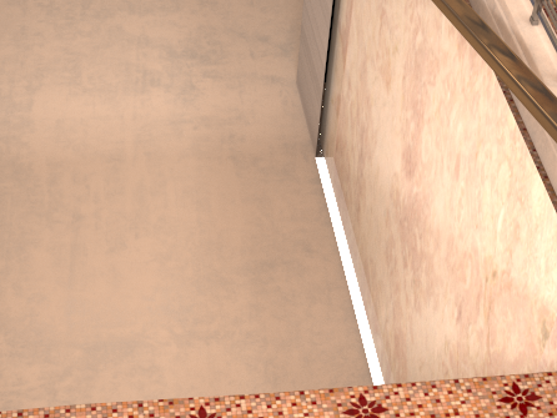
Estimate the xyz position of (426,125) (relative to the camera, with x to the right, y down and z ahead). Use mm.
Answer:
(854, -472, 6509)

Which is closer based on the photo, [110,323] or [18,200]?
[110,323]

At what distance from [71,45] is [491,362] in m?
6.29

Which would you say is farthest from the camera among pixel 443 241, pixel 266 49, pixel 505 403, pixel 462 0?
pixel 266 49

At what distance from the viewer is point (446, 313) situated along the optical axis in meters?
6.22

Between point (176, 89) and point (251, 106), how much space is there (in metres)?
0.70

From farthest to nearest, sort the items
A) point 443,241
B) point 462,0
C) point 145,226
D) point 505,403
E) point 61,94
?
point 61,94 → point 145,226 → point 443,241 → point 462,0 → point 505,403

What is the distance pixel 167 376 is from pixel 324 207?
218cm

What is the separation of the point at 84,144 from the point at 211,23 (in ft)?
7.05

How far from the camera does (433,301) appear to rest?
6457 mm

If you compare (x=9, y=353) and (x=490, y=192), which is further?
(x=9, y=353)

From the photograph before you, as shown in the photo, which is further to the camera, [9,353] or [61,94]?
[61,94]

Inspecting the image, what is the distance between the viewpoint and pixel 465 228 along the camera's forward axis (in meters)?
5.85

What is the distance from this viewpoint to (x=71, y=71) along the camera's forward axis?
10.2 m

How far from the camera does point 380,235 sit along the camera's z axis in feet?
25.3

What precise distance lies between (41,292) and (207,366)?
141 centimetres

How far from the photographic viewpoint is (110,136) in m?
9.60

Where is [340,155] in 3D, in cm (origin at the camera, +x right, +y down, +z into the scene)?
(49, -41, 892)

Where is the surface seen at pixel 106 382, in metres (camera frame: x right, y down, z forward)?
(-1.20, 1.20, 7.60)

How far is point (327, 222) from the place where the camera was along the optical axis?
8974 mm

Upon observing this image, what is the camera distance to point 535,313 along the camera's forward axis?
16.1ft

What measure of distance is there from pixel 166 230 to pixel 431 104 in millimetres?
3058

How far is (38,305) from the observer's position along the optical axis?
26.6ft
